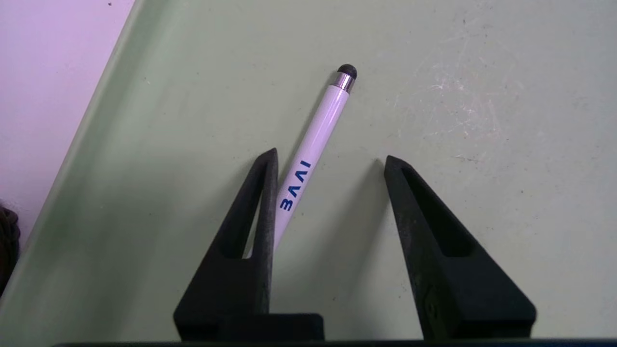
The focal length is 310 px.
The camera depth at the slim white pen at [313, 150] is 12.2cm.
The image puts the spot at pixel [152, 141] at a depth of 12.7cm.
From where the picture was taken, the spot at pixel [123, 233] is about 12.7cm away.
